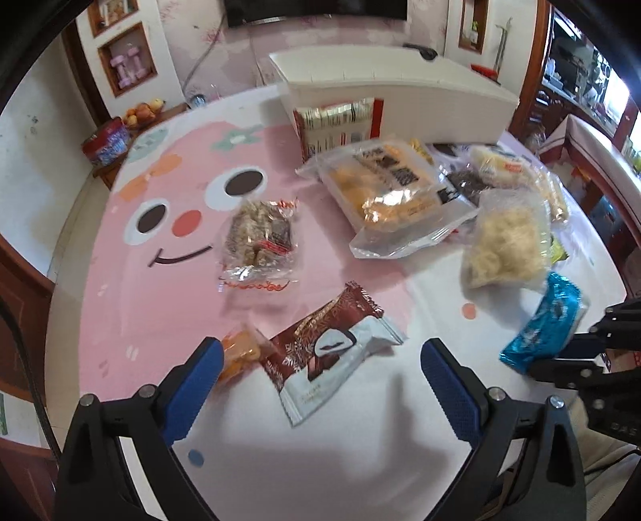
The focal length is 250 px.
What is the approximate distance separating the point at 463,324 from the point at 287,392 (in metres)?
0.122

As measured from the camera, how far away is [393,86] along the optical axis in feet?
0.589

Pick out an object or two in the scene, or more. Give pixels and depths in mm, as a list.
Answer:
- small orange snack (240,353): 131 mm
- large pastry bag (393,193): 149 mm
- nut bar packet (258,241): 157 mm
- white box (401,96): 191 mm

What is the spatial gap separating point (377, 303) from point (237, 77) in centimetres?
154.5

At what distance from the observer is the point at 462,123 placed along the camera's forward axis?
22.9cm

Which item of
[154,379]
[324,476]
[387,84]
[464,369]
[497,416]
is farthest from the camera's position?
[387,84]

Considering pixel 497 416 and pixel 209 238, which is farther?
pixel 209 238

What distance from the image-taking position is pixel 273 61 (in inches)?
9.66

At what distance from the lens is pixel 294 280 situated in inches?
6.68

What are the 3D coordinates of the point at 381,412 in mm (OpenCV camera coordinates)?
(35, 87, 119)

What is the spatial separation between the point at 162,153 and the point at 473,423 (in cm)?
44.4

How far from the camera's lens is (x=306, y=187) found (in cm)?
22.0

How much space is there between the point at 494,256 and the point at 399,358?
9.5 centimetres

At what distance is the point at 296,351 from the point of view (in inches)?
5.22

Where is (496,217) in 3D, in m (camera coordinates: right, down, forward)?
(0.132, -0.034, 0.149)

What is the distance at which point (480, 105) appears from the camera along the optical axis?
203mm

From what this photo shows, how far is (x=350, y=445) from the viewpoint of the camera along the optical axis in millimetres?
110

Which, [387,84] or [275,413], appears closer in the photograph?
[275,413]
